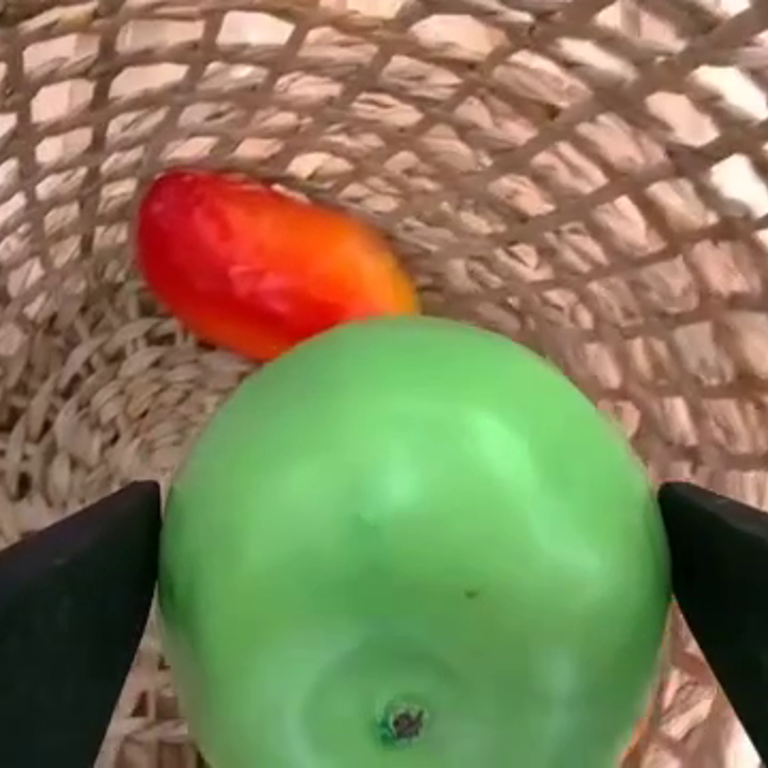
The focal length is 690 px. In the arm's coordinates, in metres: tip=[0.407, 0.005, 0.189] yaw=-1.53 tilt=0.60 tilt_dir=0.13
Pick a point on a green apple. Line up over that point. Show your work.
Green apple: pixel (412, 542)
Going straight down, the gripper lands at: (418, 504)
Offset right in the picture ≈ -0.001 m
Offset up in the picture ≈ -0.006 m
Picture right, in the arm's axes = (cos(yaw), sin(yaw)) = (cos(-1.53), sin(-1.53)) = (0.041, -0.999)
Picture up, in the arm's axes = (-sin(yaw), cos(yaw)) = (0.999, 0.041)
Move = offset right × picture right + offset up × picture up = -0.001 × (0.041, -0.999) + (-0.006) × (0.999, 0.041) = (-0.006, 0.001) m
Goal = tip + move = (0.407, 0.005) + (-0.006, 0.001) = (0.401, 0.006) m
Length of the move = √((-0.006)² + 0.001²) = 0.006 m
Lined up already (within 0.02 m)? 0.006 < 0.02, so yes
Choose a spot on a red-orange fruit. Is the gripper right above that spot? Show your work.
Red-orange fruit: pixel (263, 265)
Going straight down, the gripper lands at: (418, 504)
Offset right in the picture ≈ -0.048 m
Offset up in the picture ≈ 0.091 m
Picture right, in the arm's axes = (cos(yaw), sin(yaw)) = (cos(-1.53), sin(-1.53)) = (0.041, -0.999)
Picture up, in the arm's axes = (-sin(yaw), cos(yaw)) = (0.999, 0.041)
Move = offset right × picture right + offset up × picture up = -0.048 × (0.041, -0.999) + 0.091 × (0.999, 0.041) = (0.089, 0.052) m
Goal = tip + move = (0.407, 0.005) + (0.089, 0.052) = (0.496, 0.057) m
Length of the move = √(0.089² + 0.052²) = 0.103 m
Lined up (within 0.02 m)? 0.103 ≥ 0.02, so no
